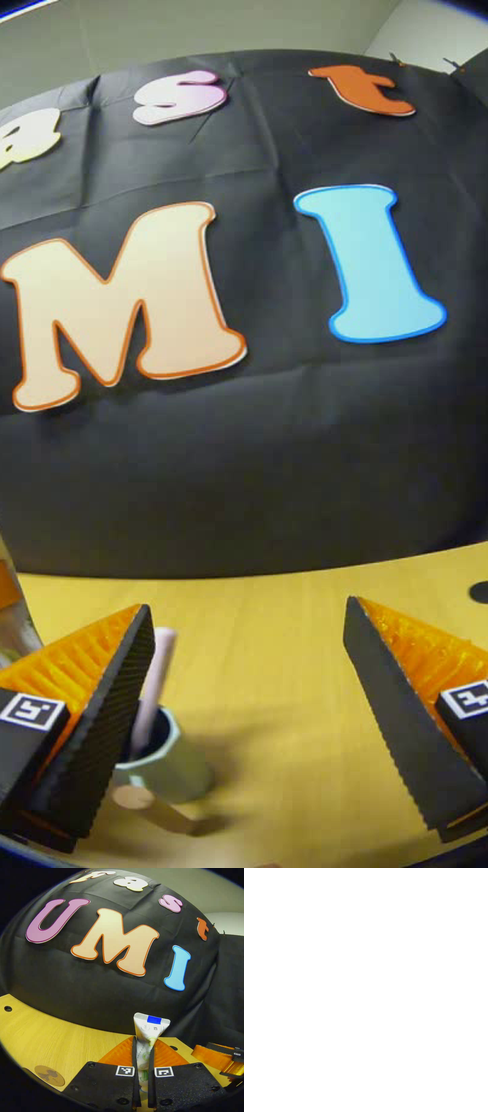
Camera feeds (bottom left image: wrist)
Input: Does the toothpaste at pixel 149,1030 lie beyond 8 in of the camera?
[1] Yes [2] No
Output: 2
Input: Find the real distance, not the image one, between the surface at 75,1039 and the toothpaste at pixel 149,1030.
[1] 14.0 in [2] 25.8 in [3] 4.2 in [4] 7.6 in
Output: 1
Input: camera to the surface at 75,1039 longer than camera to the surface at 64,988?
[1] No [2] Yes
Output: 1
